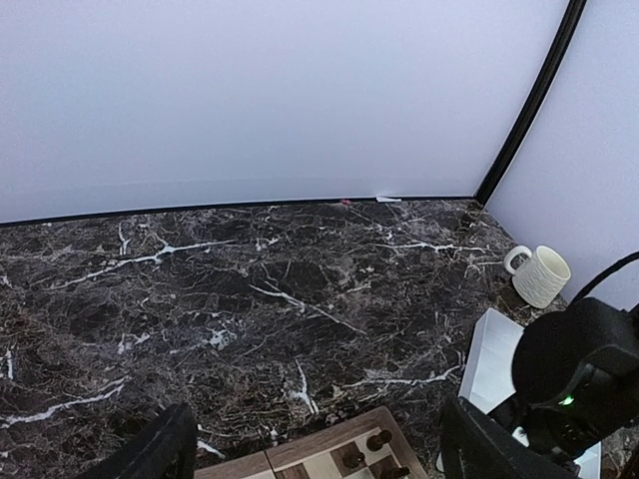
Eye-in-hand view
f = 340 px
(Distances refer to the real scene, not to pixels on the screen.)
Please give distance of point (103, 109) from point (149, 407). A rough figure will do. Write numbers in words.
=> Thirty-nine centimetres.
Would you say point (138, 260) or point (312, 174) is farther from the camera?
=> Point (312, 174).
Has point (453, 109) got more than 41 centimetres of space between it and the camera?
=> Yes.
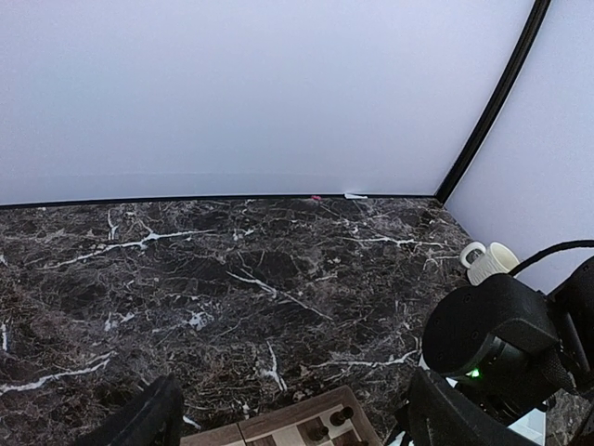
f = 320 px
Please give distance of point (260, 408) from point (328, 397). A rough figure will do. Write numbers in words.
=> Eight centimetres.
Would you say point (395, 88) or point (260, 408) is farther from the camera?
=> Point (395, 88).
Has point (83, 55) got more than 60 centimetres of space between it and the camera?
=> No.
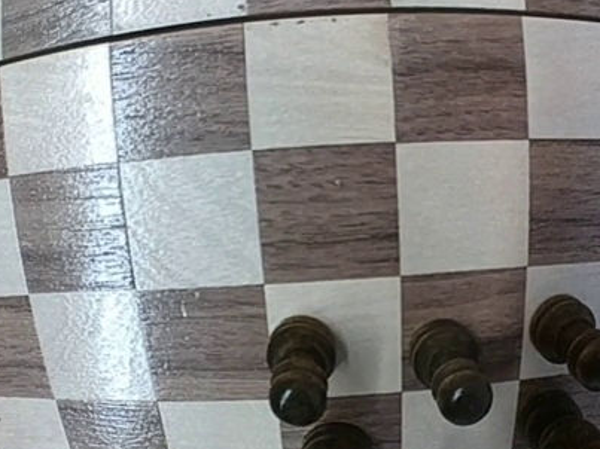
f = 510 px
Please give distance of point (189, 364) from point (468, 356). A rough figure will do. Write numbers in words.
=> Six centimetres.
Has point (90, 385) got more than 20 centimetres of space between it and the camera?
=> No.
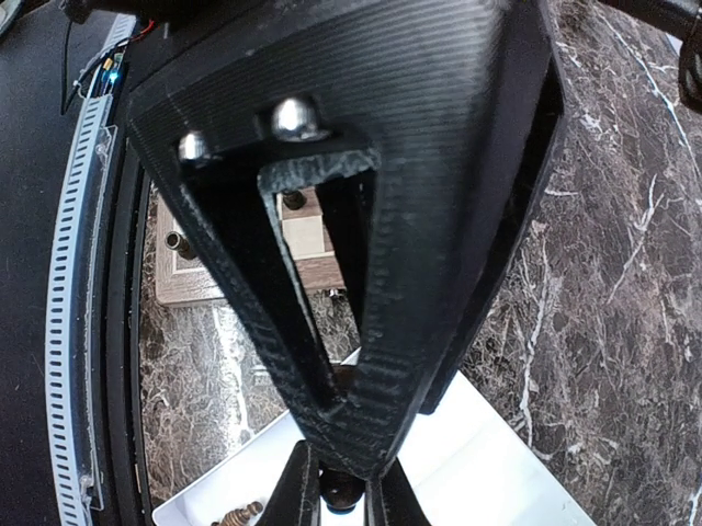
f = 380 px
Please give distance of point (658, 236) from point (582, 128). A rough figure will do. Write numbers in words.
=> Fourteen centimetres.
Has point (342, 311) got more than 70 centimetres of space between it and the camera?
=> No.
